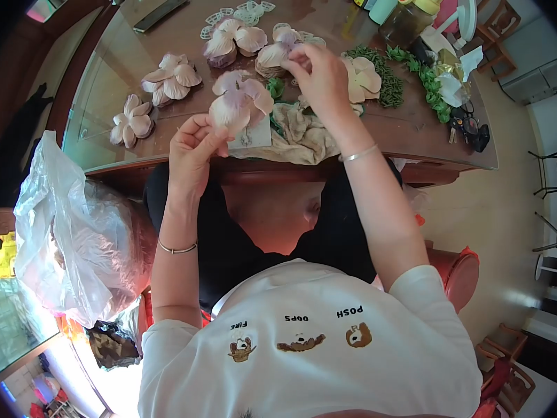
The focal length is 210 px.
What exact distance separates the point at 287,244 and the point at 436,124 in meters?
0.696

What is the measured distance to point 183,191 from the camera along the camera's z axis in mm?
263

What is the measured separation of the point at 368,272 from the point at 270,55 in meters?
0.410

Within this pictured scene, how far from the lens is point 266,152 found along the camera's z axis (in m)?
0.346

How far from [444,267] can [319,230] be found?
22.24 inches

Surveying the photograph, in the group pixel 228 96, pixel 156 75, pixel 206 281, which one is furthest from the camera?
pixel 206 281

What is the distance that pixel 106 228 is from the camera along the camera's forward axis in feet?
0.892

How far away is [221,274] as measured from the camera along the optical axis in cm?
44.3

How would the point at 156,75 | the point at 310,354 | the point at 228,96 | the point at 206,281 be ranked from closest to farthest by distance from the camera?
the point at 310,354, the point at 228,96, the point at 156,75, the point at 206,281

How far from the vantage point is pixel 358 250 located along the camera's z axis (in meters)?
0.364

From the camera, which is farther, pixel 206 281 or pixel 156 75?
pixel 206 281

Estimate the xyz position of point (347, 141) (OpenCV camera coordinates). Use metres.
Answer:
(0.091, -0.090, 0.265)

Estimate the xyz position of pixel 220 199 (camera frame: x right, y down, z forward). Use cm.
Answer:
(-12.8, -2.1, 45.9)

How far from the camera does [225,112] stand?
0.236 meters

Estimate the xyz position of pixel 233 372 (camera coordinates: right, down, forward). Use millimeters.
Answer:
(-44, 153, 155)

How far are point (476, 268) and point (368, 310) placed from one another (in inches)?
29.80

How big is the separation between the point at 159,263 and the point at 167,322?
3.77 inches

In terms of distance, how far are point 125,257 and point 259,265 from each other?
0.304 meters

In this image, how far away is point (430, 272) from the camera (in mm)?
214

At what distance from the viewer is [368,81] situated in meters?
0.336

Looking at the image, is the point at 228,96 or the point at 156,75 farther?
the point at 156,75

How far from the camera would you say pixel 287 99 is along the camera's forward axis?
1.228ft
